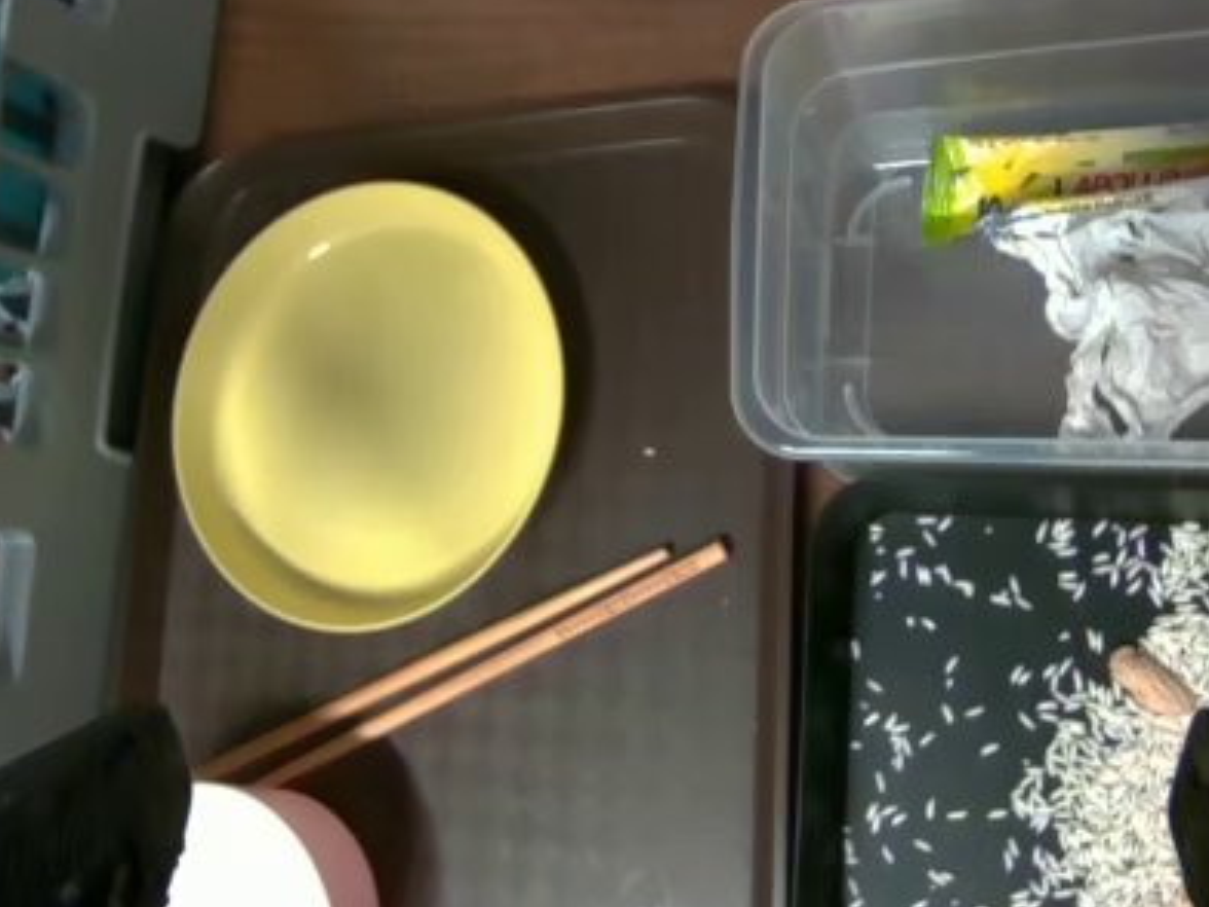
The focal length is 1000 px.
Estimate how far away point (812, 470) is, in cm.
36.1
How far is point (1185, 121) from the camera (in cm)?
32.3
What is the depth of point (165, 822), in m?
0.093
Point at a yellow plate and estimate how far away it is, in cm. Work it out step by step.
Location: (371, 390)
Edges: (267, 609), (470, 203)
Span in pixels = √((470 − 267)² + (609 − 203)²) = 454 px
True span ≈ 18.7 cm
Distance = focal length × true span / span in pixels = 1000 × 18.7 / 454 = 41.2 cm
